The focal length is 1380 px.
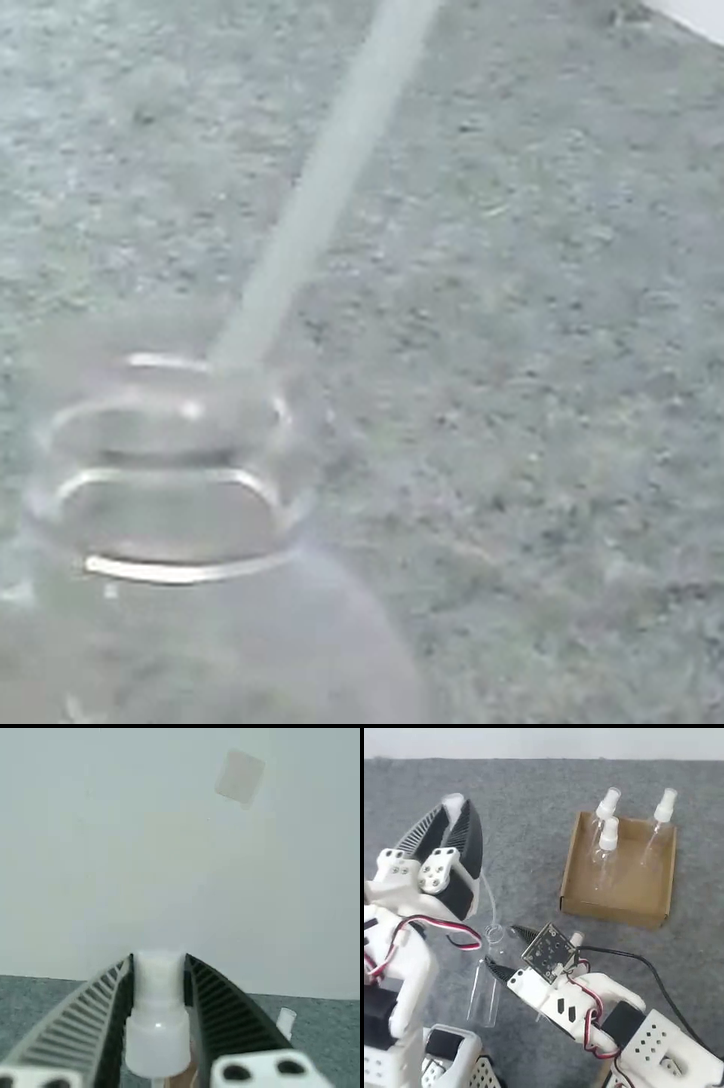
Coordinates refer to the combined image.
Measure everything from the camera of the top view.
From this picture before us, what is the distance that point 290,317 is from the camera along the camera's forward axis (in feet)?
1.122

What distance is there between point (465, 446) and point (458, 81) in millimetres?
155

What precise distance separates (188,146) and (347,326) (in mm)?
81

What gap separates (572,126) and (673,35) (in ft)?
0.247

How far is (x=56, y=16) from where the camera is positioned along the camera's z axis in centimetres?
42.4

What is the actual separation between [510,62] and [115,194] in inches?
5.68

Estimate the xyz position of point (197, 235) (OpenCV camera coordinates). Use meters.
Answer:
(-0.042, -0.033, 0.359)

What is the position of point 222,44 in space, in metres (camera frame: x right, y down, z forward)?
(-0.043, -0.095, 0.426)

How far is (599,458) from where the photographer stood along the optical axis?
0.320m

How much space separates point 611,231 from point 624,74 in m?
0.085

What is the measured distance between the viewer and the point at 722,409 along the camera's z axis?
338 mm

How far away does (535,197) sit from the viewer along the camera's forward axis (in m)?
0.392

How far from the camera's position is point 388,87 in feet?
1.386

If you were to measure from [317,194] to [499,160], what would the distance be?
0.184 ft

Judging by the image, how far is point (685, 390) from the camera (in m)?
0.341

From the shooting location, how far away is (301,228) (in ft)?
1.207

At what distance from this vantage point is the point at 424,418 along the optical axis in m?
0.322

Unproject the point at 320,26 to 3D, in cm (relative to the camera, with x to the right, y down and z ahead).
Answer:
(-1.3, -10.4, 44.1)

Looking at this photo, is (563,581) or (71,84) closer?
(563,581)
